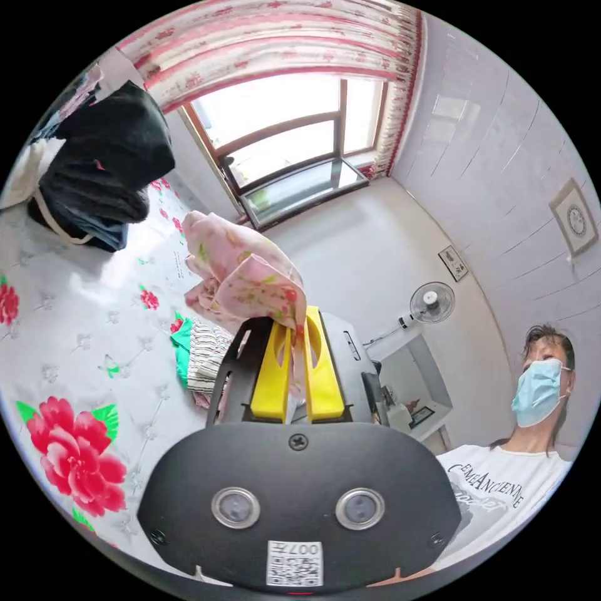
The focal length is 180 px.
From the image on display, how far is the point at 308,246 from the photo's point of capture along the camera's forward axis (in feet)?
7.002

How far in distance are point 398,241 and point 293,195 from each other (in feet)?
5.012

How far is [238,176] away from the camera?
171.7 cm

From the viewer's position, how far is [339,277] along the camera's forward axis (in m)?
2.030

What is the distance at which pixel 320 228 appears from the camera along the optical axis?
2.172 metres

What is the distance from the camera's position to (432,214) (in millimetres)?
2006

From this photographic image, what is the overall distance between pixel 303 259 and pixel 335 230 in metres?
0.584

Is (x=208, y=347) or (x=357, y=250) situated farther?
(x=357, y=250)

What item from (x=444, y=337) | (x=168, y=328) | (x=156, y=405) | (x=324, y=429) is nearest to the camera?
(x=324, y=429)

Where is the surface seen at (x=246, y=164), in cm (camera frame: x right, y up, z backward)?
(-65.0, 166.0, -162.6)

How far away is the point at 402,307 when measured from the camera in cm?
189.4

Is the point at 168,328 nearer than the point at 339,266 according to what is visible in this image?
Yes

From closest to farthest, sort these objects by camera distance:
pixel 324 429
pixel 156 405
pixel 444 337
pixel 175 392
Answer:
pixel 324 429
pixel 156 405
pixel 175 392
pixel 444 337

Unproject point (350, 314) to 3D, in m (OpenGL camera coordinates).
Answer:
(0.550, -0.102, -1.944)

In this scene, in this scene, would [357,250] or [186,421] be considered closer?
[186,421]

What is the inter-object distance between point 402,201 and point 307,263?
5.896 ft

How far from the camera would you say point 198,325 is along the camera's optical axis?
1.817ft

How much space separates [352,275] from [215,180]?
1.816m

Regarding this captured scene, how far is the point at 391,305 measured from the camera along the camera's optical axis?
191.4 cm

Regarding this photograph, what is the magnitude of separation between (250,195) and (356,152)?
1.667 metres

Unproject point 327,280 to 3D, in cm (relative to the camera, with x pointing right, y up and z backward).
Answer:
(30.0, 29.6, -203.7)

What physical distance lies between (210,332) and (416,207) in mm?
3010

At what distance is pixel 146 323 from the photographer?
0.404 meters
